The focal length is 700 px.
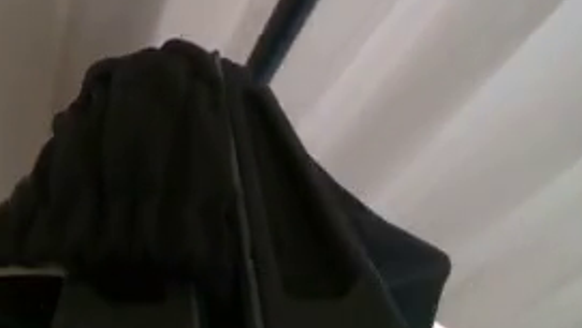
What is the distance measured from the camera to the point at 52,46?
0.840 metres

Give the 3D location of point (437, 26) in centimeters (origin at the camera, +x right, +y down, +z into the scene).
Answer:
(15.6, -15.3, 80.9)

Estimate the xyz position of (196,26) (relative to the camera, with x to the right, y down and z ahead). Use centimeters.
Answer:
(-10.8, -15.7, 78.8)

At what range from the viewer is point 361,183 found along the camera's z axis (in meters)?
1.068

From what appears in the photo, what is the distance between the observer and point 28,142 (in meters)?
0.989

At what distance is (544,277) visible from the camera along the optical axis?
4.279 feet

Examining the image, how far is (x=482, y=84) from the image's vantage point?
0.881m

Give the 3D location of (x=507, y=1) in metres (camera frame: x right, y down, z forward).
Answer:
(0.219, -0.171, 0.771)

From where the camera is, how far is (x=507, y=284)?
4.367 feet

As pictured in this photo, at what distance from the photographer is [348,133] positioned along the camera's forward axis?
0.989 meters

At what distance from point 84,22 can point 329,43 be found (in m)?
0.288

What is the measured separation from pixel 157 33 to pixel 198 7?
5.6 cm

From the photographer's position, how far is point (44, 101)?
36.30 inches

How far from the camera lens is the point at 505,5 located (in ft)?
2.547
